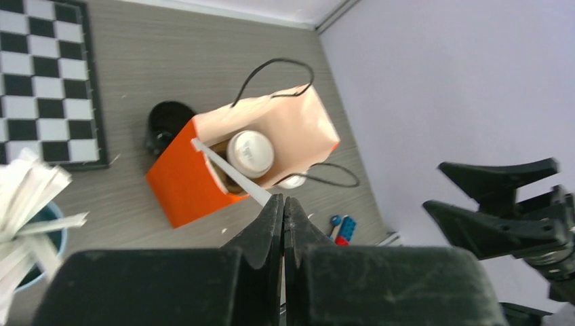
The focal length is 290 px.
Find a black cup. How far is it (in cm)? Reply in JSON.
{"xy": [172, 113], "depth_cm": 52.6}
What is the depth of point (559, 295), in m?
0.349
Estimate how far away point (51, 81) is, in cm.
46.9
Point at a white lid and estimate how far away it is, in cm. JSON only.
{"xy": [250, 149], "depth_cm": 54.0}
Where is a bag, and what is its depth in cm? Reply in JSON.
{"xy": [286, 115], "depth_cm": 52.1}
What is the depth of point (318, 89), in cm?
90.0
